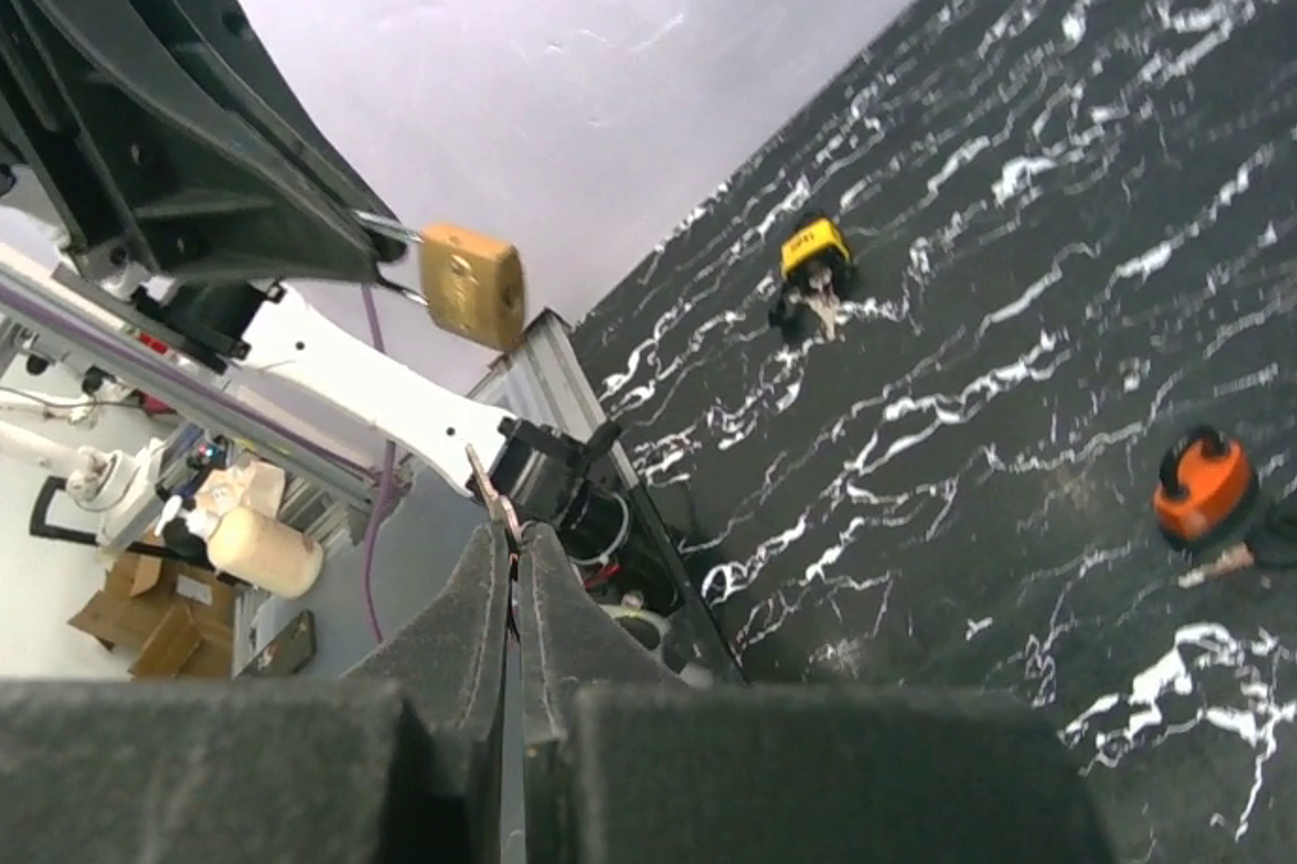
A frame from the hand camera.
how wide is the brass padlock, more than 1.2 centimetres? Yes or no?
Yes

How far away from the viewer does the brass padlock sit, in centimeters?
About 20.2 centimetres

